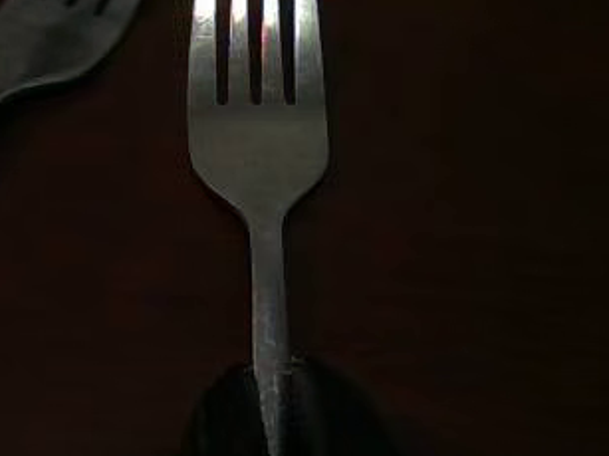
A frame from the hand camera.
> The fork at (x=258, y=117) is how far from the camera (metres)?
0.124
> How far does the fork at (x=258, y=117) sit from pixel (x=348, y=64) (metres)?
0.015
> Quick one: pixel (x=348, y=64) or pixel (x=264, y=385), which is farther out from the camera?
pixel (x=348, y=64)
